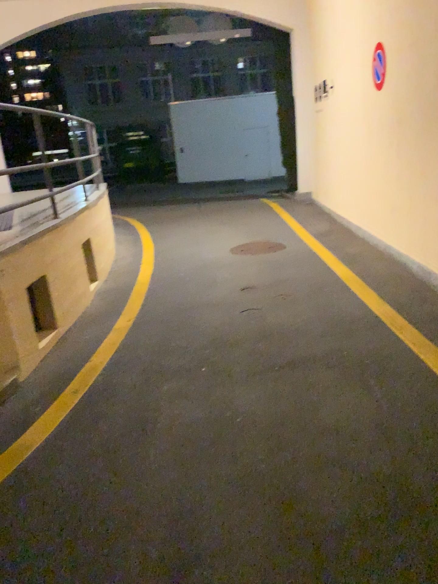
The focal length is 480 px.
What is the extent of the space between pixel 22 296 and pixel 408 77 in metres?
3.93

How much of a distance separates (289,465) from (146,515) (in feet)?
2.17

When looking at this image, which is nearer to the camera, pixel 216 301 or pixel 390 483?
pixel 390 483

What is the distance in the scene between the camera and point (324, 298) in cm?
431

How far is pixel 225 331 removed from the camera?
3.81 meters

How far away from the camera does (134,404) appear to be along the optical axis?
2.87 metres

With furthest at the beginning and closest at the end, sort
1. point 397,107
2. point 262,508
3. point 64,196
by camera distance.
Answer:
point 397,107, point 64,196, point 262,508

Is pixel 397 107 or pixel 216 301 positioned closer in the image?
pixel 216 301

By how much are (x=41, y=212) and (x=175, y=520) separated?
118 inches

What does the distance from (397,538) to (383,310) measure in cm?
238

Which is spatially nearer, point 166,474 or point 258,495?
point 258,495

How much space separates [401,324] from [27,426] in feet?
8.70

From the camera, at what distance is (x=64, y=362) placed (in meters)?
3.52

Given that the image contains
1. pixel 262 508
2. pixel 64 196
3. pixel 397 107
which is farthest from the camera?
pixel 397 107

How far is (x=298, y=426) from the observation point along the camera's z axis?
246 centimetres

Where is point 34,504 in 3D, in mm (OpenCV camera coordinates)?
(-803, 955, 2117)

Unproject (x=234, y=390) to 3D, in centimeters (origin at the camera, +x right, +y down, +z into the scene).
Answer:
(10, 62, 290)

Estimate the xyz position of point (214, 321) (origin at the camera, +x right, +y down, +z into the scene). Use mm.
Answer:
(-29, 299, 4020)

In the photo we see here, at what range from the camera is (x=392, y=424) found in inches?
94.8

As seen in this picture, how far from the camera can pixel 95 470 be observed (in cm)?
231

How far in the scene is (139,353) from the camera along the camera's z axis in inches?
139

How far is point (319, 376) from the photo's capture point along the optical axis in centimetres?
296

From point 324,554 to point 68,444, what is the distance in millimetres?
1417
